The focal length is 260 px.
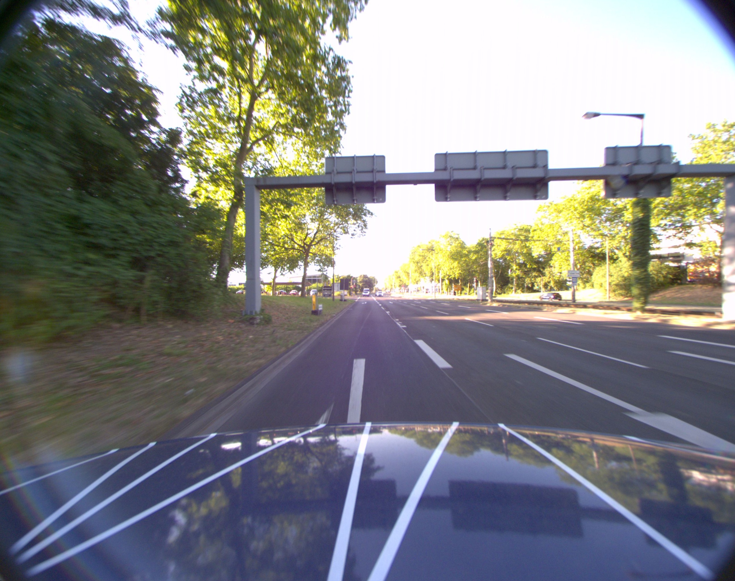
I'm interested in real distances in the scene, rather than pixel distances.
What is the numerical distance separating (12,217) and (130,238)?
5.65 ft

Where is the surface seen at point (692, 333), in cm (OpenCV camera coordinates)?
(1006, 125, 803)

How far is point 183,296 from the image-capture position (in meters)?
7.70

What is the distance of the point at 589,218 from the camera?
4234cm

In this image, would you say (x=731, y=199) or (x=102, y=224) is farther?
(x=731, y=199)

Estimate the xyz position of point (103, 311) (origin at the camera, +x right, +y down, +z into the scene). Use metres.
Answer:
(-6.01, 0.42, 5.86)

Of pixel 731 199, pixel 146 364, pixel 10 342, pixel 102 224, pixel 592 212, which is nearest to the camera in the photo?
pixel 10 342

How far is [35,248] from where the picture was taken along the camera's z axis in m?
5.29

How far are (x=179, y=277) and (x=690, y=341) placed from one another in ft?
47.1

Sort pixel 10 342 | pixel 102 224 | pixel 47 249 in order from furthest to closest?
1. pixel 102 224
2. pixel 47 249
3. pixel 10 342

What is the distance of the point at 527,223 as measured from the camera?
65298 millimetres

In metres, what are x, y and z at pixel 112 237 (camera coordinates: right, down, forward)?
(-6.11, -1.33, 6.15)

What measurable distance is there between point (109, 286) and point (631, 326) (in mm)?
16171

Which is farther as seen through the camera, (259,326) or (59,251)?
(259,326)

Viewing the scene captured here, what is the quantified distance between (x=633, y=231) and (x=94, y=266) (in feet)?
68.8

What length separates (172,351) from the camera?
19.3 ft

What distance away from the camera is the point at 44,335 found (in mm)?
4151

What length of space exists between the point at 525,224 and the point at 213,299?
74.9 metres

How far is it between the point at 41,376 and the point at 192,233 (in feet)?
15.8

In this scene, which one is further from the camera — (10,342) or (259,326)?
(259,326)

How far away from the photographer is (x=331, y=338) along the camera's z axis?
9.34 m

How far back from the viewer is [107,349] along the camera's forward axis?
5129 millimetres

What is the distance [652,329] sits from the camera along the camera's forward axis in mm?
8770
